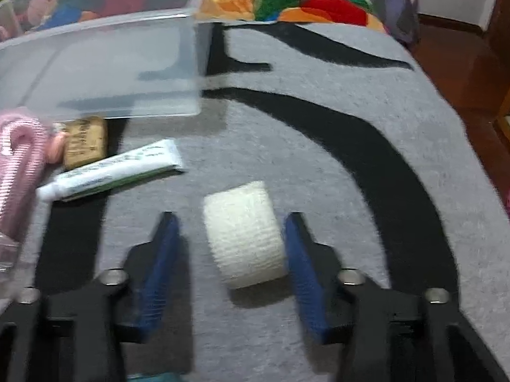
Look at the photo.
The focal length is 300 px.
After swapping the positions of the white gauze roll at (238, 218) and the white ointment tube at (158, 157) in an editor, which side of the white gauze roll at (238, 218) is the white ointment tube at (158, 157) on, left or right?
right
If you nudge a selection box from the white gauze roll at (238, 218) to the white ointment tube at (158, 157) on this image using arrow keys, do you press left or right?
left
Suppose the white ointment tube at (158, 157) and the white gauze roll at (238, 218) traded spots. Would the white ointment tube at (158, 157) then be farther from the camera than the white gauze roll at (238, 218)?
no
